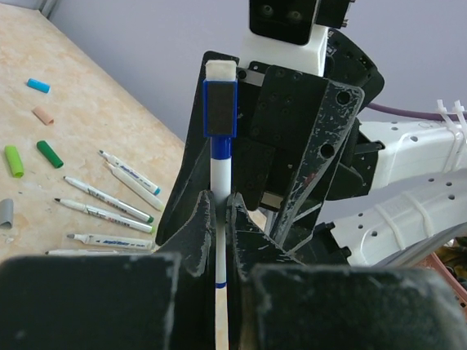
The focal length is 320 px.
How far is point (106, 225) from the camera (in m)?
0.395
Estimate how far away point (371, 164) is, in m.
0.306
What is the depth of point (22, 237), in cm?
31.2
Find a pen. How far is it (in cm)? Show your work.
Position in the image: (114, 202)
Edge pixels: (63, 177), (152, 221)
Size in pixels = √((152 - 63)² + (221 - 177)²) = 99 px
Actual size ≈ 12.8 cm
Distance from the camera = focal length × actual size / size in pixels = 320 × 12.8 / 99 = 41.4 cm
